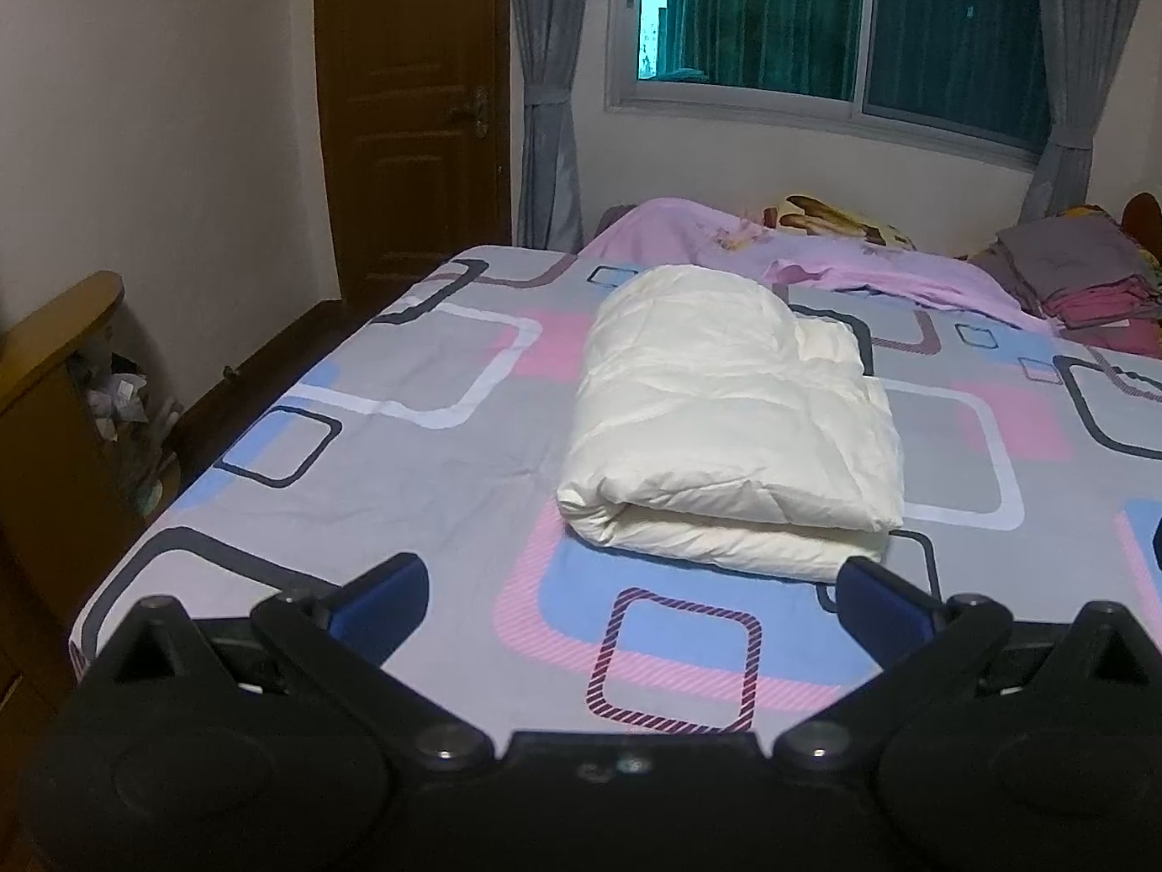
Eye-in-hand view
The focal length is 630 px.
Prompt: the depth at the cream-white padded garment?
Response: ~43 cm

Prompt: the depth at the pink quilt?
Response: ~111 cm

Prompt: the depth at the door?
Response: ~197 cm

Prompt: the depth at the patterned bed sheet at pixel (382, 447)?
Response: ~54 cm

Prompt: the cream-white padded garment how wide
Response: ~26 cm

